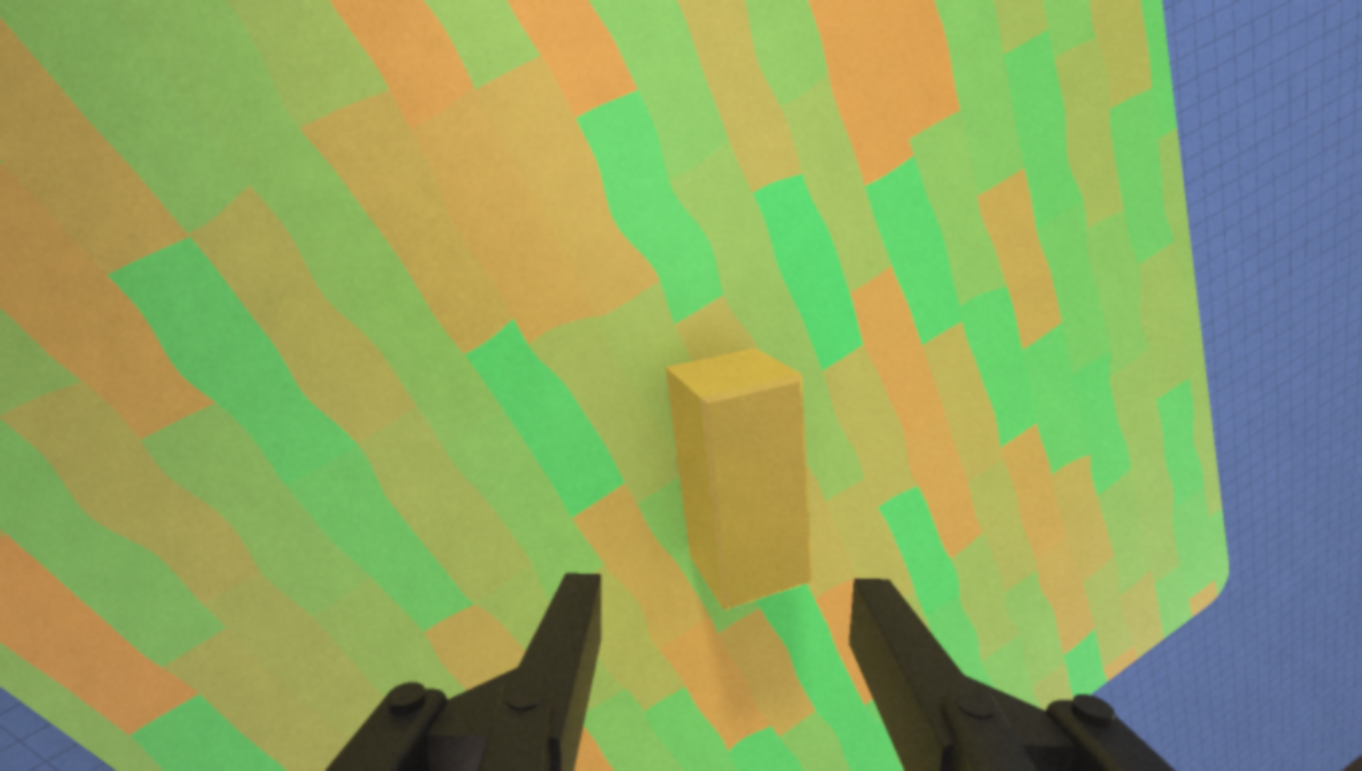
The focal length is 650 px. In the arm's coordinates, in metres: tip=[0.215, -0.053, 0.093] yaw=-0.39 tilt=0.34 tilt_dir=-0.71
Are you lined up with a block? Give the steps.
Block: pixel (742, 473)
Where the gripper would land: (631, 461)
Error right in the picture ≈ 0.021 m
Error up in the picture ≈ 0.007 m
Picture right, in the arm's axes = (cos(yaw), sin(yaw)) = (cos(-0.39), sin(-0.39)) = (0.925, -0.380)
Picture up, in the arm's axes = (-sin(yaw), cos(yaw)) = (0.380, 0.925)
Move = error right × picture right + error up × picture up = 0.021 × (0.925, -0.380) + 0.007 × (0.380, 0.925) = (0.022, -0.002) m
Target = tip + move = (0.215, -0.053) + (0.022, -0.002) = (0.237, -0.055) m
Length of the move = √(0.022² + (-0.002)²) = 0.022 m
Lined up (within 0.02 m)? 0.022 ≥ 0.02, so no
